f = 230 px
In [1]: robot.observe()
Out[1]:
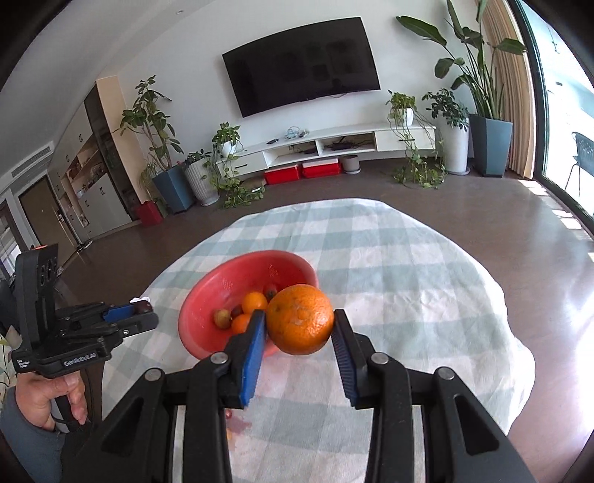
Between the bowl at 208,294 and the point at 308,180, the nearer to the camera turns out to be the bowl at 208,294.
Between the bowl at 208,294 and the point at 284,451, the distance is 253 millimeters.
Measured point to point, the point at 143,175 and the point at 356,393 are 3266 millimeters apart.
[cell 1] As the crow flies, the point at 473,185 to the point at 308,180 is 1520 millimeters.
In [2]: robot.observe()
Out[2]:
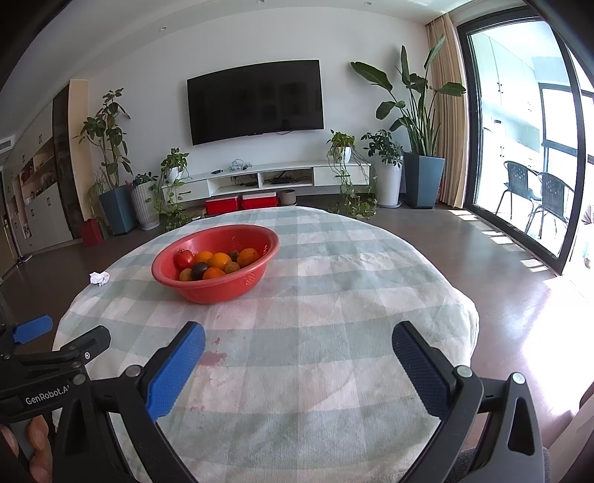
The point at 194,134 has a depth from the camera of 1937 millimeters.
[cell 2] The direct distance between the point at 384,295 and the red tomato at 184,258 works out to 307 millimeters.
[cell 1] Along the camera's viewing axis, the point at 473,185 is 1369 millimeters out.
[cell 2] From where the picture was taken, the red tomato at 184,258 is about 338 millimeters away.
